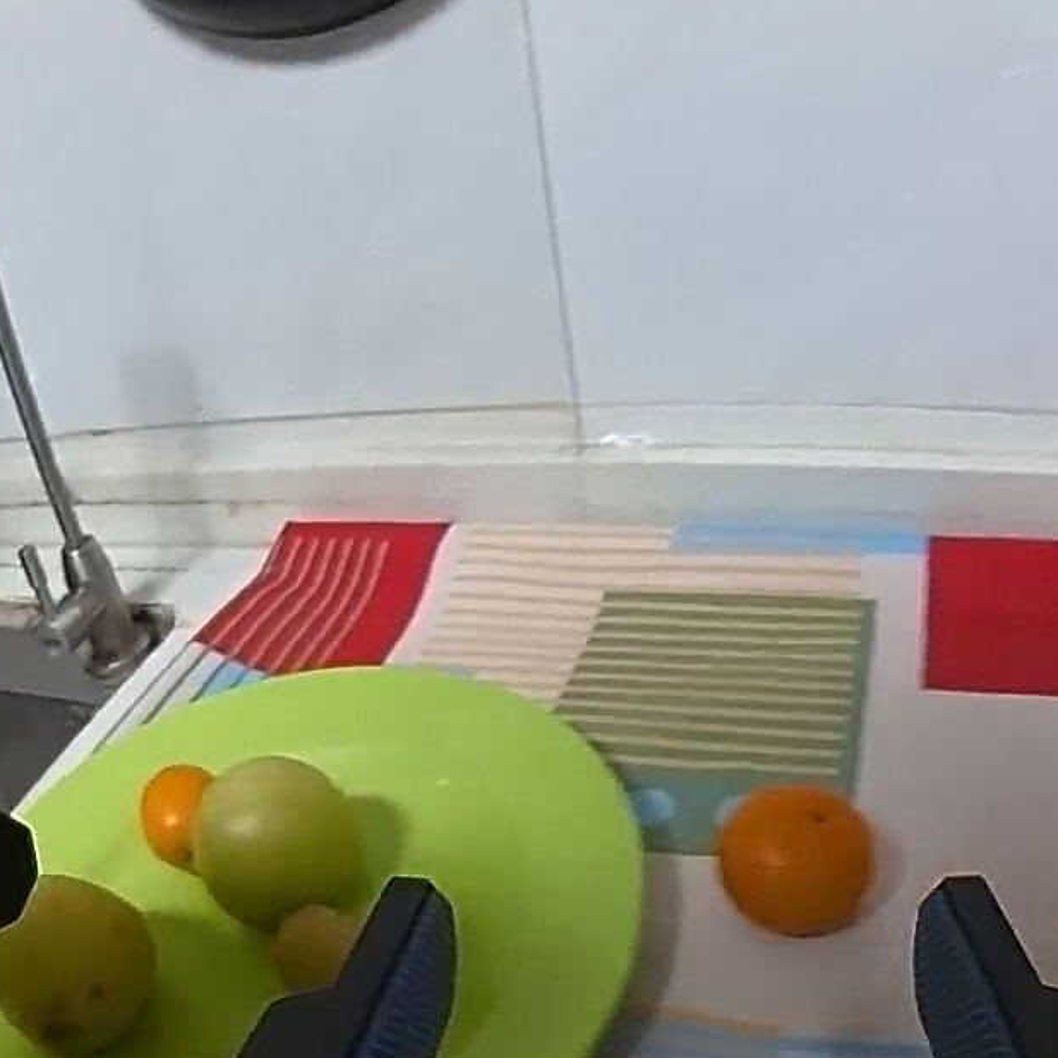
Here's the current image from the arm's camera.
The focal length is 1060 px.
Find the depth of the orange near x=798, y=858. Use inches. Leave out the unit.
10.3

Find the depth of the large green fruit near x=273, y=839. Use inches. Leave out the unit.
10.5

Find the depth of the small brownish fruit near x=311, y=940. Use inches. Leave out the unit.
9.9

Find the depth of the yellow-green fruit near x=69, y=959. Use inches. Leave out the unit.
8.8

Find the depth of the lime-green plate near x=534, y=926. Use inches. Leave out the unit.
10.6

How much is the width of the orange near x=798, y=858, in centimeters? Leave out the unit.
4.1

